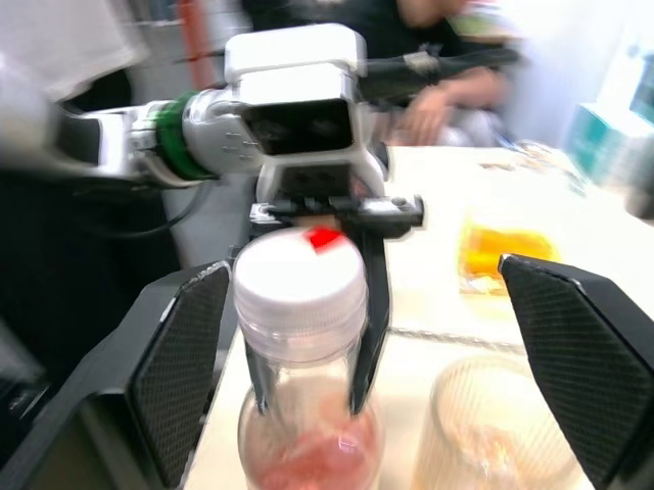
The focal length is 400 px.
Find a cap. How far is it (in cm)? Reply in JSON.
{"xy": [300, 290], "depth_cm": 9.7}
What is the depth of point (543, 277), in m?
0.08
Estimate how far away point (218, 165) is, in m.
0.29
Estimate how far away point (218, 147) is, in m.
0.27
